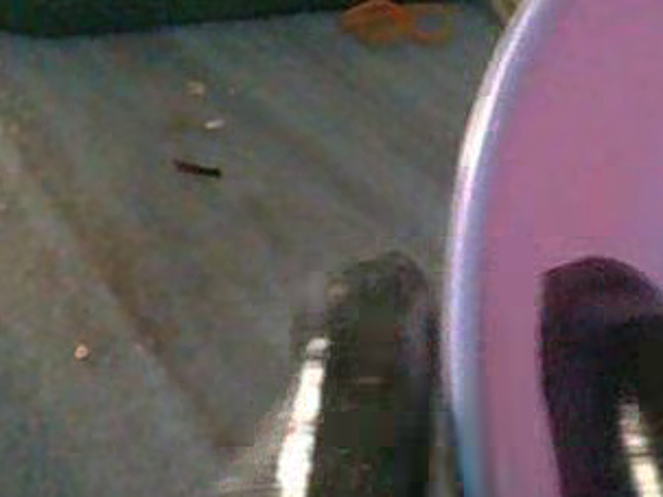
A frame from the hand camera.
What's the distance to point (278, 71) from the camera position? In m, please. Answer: Point (278, 71) sits about 0.237 meters away.
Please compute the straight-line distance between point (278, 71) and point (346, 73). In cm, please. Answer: About 1.8 centimeters apart.
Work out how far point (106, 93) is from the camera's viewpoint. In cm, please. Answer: Maybe 22.3 centimeters.
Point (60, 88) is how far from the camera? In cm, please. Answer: 22.3 centimeters, roughly.
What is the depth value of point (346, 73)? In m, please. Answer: That's 0.239 meters.
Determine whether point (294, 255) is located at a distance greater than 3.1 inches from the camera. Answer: Yes.
